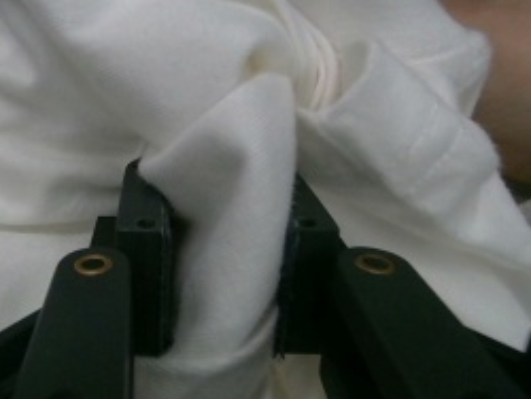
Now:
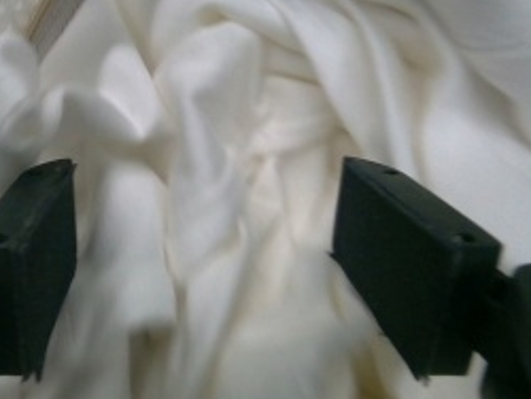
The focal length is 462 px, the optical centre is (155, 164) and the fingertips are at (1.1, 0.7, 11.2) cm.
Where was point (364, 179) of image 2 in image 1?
[182, 217]
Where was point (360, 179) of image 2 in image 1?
[180, 218]
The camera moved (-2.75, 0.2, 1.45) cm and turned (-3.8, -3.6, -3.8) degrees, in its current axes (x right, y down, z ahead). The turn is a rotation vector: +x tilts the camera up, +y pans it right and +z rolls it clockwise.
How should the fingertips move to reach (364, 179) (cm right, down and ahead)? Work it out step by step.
Match in image 1: (182, 217)
Lens distortion: small
With the camera's turn undone = (182, 217) rotated by (3.8, 3.6, 3.8) degrees = (208, 189)
Parallax in x = 208 - 364 = -156 px
Pixels from centre = 208 - 155 = 53 px
Depth = (focal length * move right - pixels from centre * move ahead) / parallax = (462 * (-2.75) - 53 * 1.45) / (-156) = (-1270.5 - 76.85) / (-156) = -1347.35 / (-156) = 8.6 cm
Right of the camera = (x - centre x) * depth / focal length = (364 - 155) * 8.6 / 462 = 3.9 cm
Down from the camera = (y - centre y) * depth / focal length = (179 - 164) * 8.6 / 462 = 0.3 cm
From the fingertips = (right, down, depth) - fingertips = (3.9, 0.3, 8.6) - (1.1, 0.7, 11.2) = (2.8, -0.4, -2.6) cm
Between the fingers? maybe
